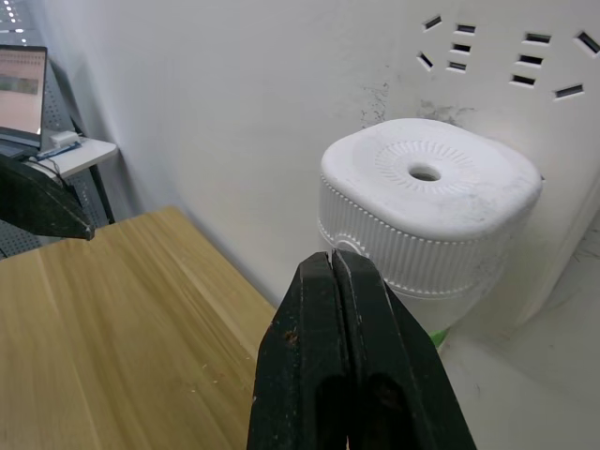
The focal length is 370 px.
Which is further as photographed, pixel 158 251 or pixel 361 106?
pixel 158 251

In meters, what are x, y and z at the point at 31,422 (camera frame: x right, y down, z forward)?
(-0.230, 0.168, 0.312)

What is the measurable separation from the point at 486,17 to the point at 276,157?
19.5 cm

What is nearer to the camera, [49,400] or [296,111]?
[296,111]

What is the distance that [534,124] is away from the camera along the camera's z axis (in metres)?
0.113

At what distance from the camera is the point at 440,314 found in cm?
10.0

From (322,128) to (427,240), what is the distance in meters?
0.163

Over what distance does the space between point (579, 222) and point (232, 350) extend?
32.8 centimetres

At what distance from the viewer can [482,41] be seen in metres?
0.118

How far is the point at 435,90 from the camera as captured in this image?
5.44 inches

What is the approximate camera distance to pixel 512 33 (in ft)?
0.363

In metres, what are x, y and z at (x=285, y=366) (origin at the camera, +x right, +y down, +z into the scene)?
(-0.002, 0.023, 0.061)

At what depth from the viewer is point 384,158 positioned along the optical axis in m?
0.109

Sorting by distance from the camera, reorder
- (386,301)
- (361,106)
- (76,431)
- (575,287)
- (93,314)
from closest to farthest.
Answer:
(386,301) → (575,287) → (361,106) → (76,431) → (93,314)

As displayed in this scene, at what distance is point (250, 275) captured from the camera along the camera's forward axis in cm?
45.4

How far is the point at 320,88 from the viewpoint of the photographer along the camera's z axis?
218mm

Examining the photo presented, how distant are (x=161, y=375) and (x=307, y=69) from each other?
0.300 metres
